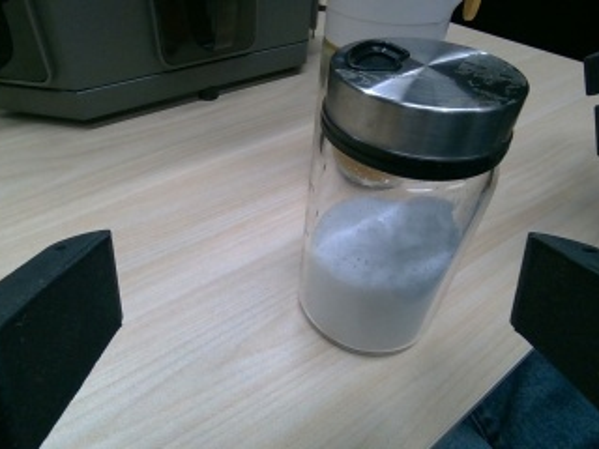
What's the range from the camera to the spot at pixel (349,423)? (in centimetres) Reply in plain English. It's about 15.1 centimeters away.
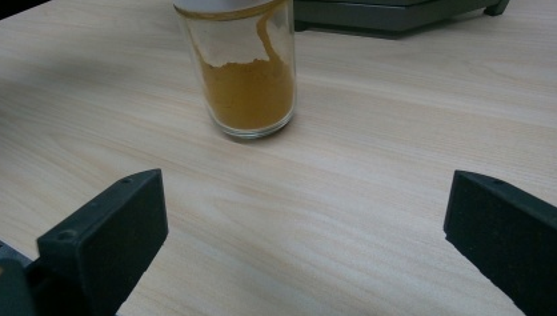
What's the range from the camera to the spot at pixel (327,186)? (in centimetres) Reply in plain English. It's about 15.3 centimeters away.
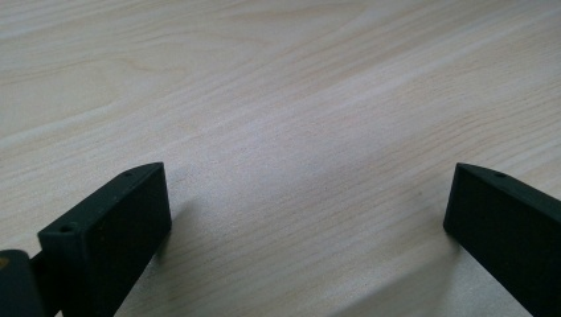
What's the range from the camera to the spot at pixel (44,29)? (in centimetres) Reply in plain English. It's about 19.2 centimeters away.
